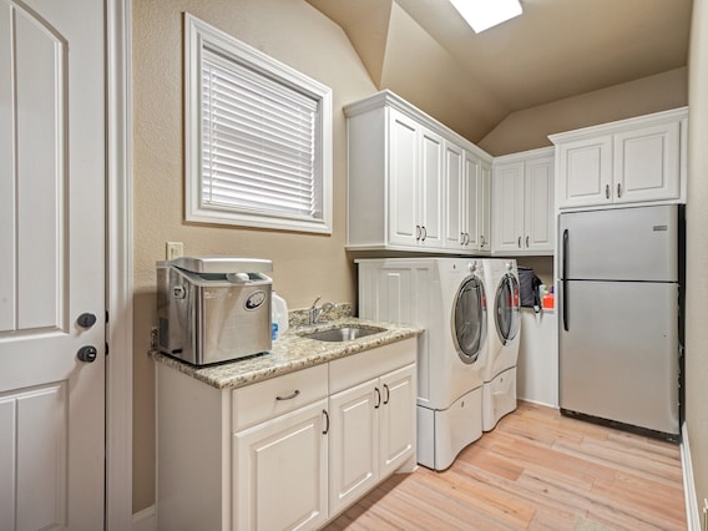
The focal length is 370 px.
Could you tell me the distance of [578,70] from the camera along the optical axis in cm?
320

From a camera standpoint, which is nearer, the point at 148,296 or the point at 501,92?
the point at 148,296

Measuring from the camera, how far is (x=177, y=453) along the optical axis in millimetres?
1521

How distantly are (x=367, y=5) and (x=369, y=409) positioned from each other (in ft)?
8.03

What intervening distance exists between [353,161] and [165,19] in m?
1.31

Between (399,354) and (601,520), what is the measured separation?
1.23m

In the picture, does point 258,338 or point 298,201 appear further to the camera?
point 298,201

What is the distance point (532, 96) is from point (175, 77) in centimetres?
332

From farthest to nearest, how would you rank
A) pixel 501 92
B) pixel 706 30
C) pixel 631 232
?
pixel 501 92, pixel 631 232, pixel 706 30

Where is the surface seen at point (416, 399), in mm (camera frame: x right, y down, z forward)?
(387, 826, 2295)

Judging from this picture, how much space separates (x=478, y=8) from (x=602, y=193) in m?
1.68

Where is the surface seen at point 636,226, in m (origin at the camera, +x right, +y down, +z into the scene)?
(2.03, -0.28, 2.69)

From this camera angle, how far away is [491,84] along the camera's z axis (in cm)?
344

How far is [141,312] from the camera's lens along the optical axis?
1.63 m

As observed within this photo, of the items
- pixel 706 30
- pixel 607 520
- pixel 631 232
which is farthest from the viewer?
pixel 631 232

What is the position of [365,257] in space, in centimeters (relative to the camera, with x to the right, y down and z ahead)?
(9, -6, 284)

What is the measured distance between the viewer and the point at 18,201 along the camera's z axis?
51.6 inches

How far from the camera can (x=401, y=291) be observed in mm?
2402

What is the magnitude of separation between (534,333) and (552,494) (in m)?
1.51

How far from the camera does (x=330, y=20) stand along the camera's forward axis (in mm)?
2515

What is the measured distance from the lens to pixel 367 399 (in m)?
1.87

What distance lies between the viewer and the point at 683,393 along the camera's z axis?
257cm

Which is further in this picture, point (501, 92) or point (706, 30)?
point (501, 92)
